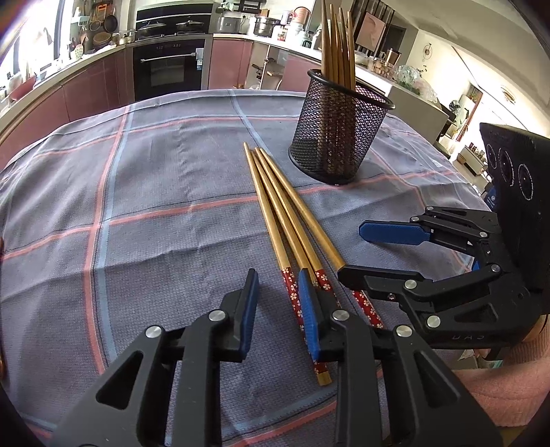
Give the depth of the spot at (302, 168) relative to the camera. Answer: 212mm
How far does the spot at (355, 332) lie from the point of view of this shot? Answer: 65mm
Does the camera see the blue checked tablecloth located at (154, 192) at a greater distance than the spot at (252, 360)? Answer yes or no. Answer: yes
how far away is the spot at (246, 292) from the camera in this shot Answer: 99mm
For my depth test, please say which of the oven located at (168, 65) and the spot at (158, 253) is the farther object. Answer: the oven located at (168, 65)
